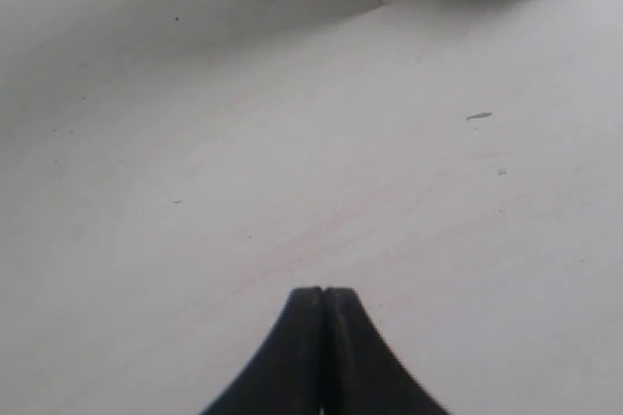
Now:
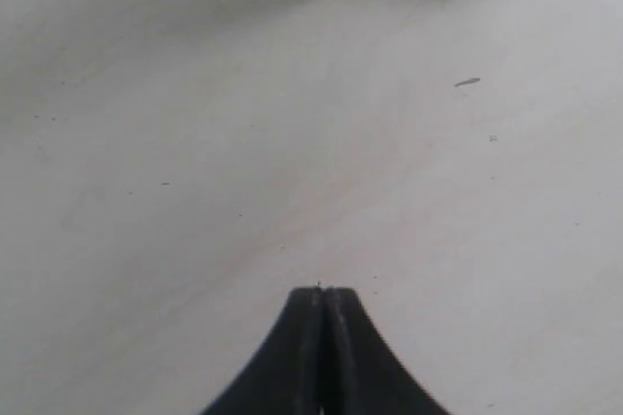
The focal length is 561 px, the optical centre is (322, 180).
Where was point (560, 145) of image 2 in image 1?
[568, 183]
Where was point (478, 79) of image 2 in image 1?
[489, 114]
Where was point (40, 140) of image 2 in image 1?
[56, 152]
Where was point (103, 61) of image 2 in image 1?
[122, 78]
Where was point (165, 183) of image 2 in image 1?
[176, 201]
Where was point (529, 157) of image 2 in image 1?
[537, 193]
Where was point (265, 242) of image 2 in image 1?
[272, 265]
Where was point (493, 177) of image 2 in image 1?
[500, 211]
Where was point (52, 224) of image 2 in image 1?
[62, 236]
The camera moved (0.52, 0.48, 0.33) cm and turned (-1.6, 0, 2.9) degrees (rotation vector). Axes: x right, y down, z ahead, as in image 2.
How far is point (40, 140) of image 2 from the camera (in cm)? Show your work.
In image 1: (56, 152)
Lens distortion: small
Without the rotation = (56, 152) rotated by (1.6, 0, -2.9) degrees = (54, 150)
Parallax in x = 54 − 40 = 14 px
Pixels from centre = 54 − 322 = -268 px
Depth = (focal length × move right − pixels from centre × move ahead) ÷ parallax = (561 × 0.52 − (-268) × 0.33) ÷ 14 = (291.72 − (-88.44)) ÷ 14 = 380.16 ÷ 14 = 27.2 cm
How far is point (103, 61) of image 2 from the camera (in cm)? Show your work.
In image 1: (122, 78)
Lens distortion: small
Without the rotation = (122, 78) rotated by (1.6, 0, -2.9) degrees = (116, 72)
Parallax in x = 116 − 103 = 13 px
Pixels from centre = 116 − 322 = -206 px
Depth = (focal length × move right − pixels from centre × move ahead) ÷ parallax = (561 × 0.52 − (-206) × 0.33) ÷ 13 = (291.72 − (-67.98)) ÷ 13 = 359.7 ÷ 13 = 27.7 cm
